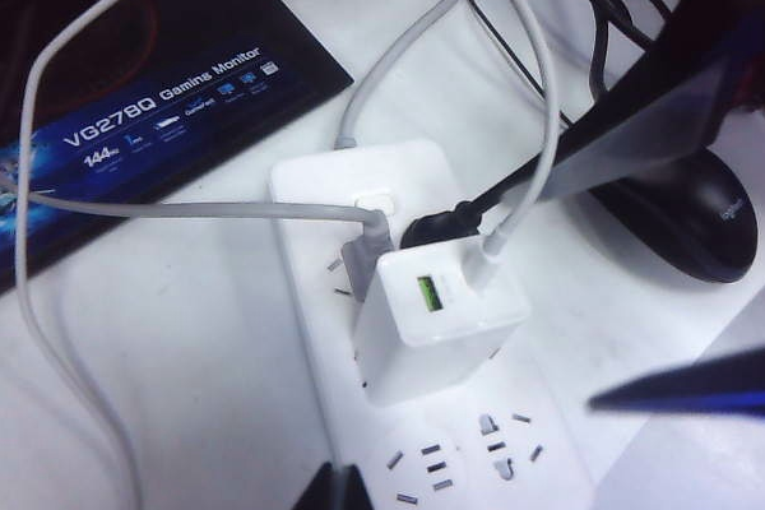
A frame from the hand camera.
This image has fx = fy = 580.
[request] left or right for the socket at pixel (494, 490)
Answer in JSON.
[reply] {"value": "right"}
[request] Still short of the socket at pixel (494, 490) after the jaws advance 0.04 metres straight ahead? Answer in JSON.
[reply] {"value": true}
[request] Before grasping the black plug at pixel (459, 222), should you move the gripper right? Answer in JSON.
[reply] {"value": true}
[request] My hand camera: how far up or down to the socket at pixel (494, 490) from my aim (m)? Answer in JSON. Positive means down.
[reply] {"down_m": 0.105}
